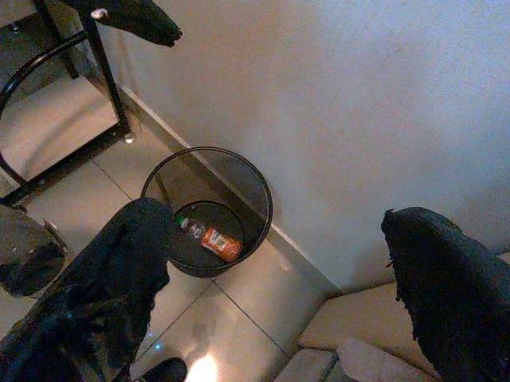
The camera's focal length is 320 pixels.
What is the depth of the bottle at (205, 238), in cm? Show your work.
Actual size ≈ 5.1 cm
Edges: (202, 246), (212, 228)
Size in the image = √((212 - 202)² + (246 - 228)²) = 21 px
Depth = focal length · actual size / size in the image = 320 · 5.1 / 21 = 77.7 cm
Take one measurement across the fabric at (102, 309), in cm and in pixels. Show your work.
Actual size ≈ 2.3 cm
Edges: (62, 273), (140, 343)
Size in the image = √((140 - 62)² + (343 - 273)²) = 105 px
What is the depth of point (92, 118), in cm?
91.2
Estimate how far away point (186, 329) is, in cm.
78.4
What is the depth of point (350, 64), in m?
0.36
